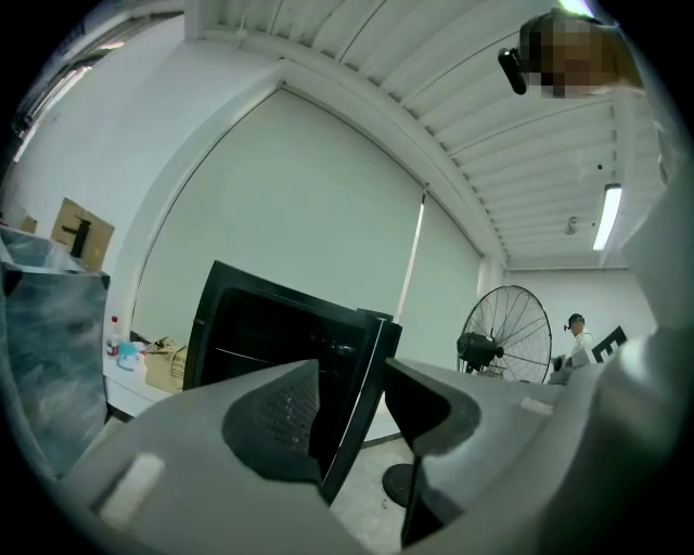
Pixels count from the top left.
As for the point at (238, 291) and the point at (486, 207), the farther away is the point at (486, 207).
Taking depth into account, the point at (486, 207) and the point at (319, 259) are two hundred twenty-eight centimetres apart.
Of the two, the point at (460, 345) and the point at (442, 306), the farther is the point at (442, 306).
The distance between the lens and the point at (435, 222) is one hundred sixty centimetres.
